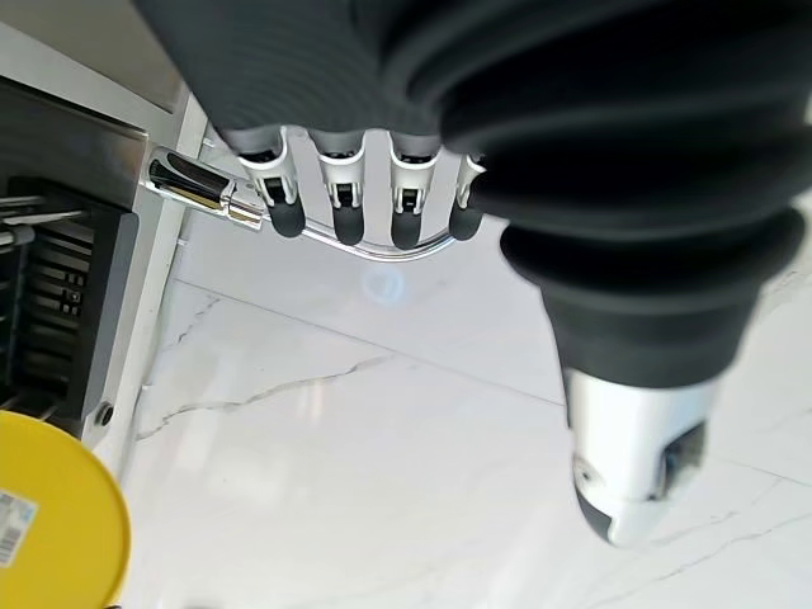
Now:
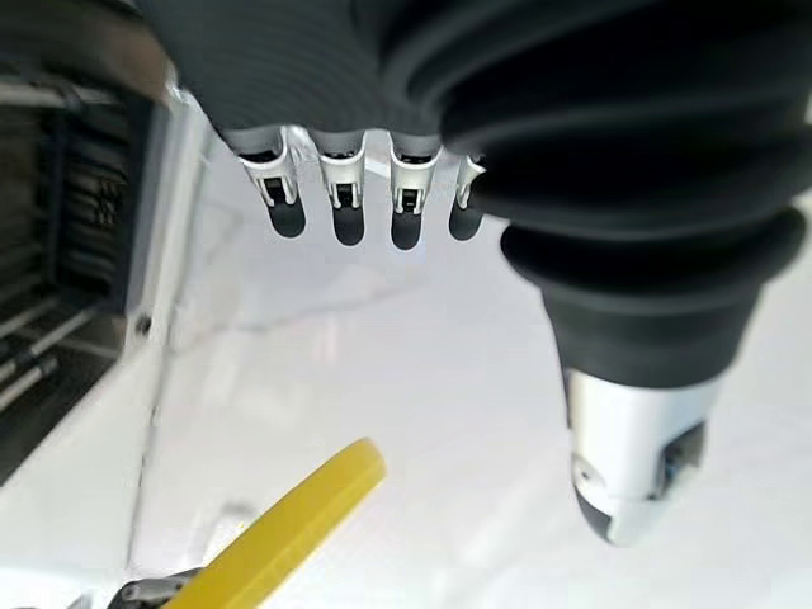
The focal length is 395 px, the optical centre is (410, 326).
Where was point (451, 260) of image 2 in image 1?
[425, 328]
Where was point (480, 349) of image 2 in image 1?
[460, 414]
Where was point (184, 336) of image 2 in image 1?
[152, 422]
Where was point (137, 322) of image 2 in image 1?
[97, 413]
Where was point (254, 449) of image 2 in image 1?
[227, 537]
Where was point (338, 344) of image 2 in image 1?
[315, 418]
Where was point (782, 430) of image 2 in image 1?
[766, 477]
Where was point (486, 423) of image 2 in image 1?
[473, 490]
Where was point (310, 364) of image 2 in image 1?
[286, 441]
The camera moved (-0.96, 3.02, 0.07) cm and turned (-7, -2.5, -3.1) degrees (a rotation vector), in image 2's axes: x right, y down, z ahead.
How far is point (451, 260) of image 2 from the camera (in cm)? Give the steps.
Match in image 1: (425, 328)
Lens distortion: small
With the camera's turn undone = (425, 328) rotated by (7, 2.5, 3.1) degrees = (444, 281)
Parallax in y = 281 − 260 = 21 px
Pixels from centre = 281 − 326 = -45 px
Depth = (focal length × move down − pixels from centre × move ahead) ÷ parallax = (395 × 3.02 − (-45) × 0.07) ÷ 21 = (1192.9 − (-3.15)) ÷ 21 = 1196.05 ÷ 21 = 57.0 cm
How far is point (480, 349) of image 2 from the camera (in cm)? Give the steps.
Match in image 1: (460, 414)
Lens distortion: small
With the camera's turn undone = (460, 414) rotated by (7, 2.5, 3.1) degrees = (473, 368)
Parallax in y = 368 − 349 = 19 px
Pixels from centre = 368 − 326 = 42 px
Depth = (focal length × move down − pixels from centre × move ahead) ÷ parallax = (395 × 3.02 − 42 × 0.07) ÷ 19 = (1192.9 − 2.94) ÷ 19 = 1189.96 ÷ 19 = 62.6 cm
